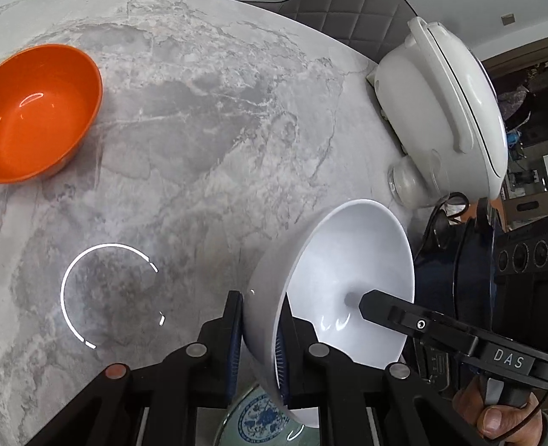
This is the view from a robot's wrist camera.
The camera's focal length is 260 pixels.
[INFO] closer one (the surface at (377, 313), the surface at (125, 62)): surface at (377, 313)
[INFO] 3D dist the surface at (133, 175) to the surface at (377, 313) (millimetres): 191
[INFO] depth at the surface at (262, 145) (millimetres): 251
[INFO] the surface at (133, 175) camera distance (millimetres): 178
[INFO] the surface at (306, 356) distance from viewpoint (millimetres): 71
